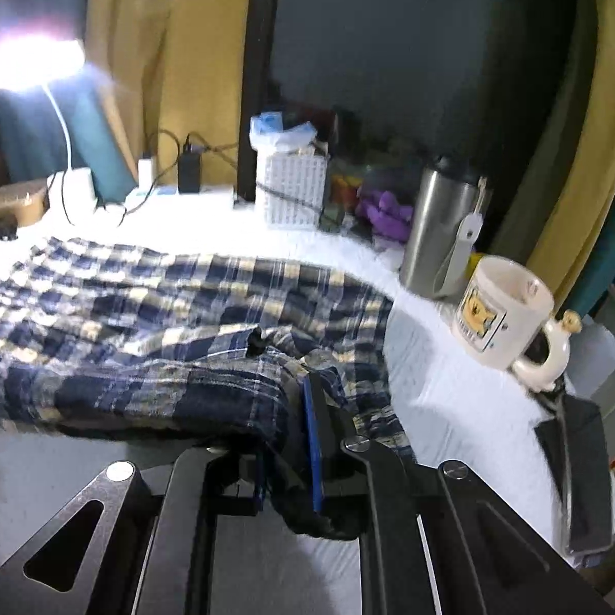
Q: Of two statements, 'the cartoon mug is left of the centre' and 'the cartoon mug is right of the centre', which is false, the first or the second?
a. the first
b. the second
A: a.
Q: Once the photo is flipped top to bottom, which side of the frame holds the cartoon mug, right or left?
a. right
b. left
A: a.
